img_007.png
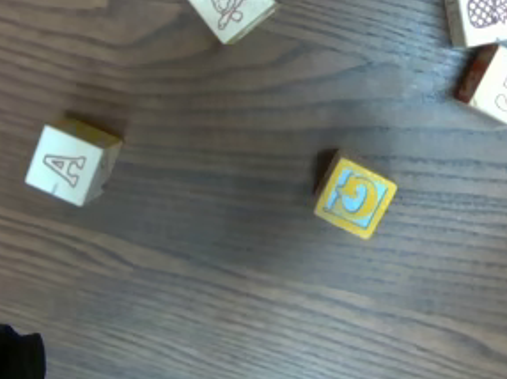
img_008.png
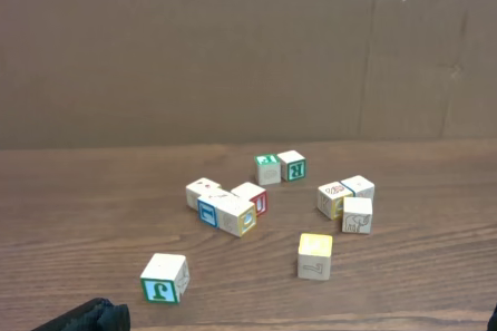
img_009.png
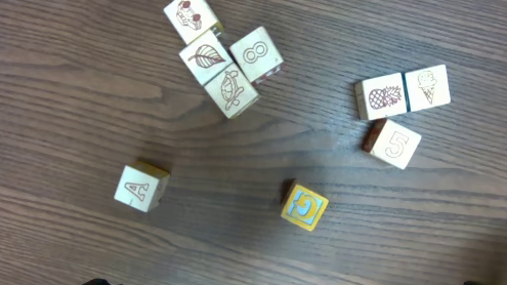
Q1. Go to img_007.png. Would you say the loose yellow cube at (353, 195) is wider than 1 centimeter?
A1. Yep.

